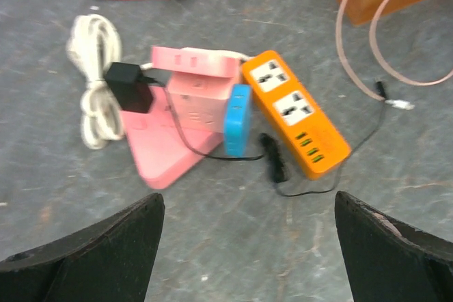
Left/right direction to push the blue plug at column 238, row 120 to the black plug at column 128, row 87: left.
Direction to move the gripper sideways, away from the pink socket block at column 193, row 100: right.
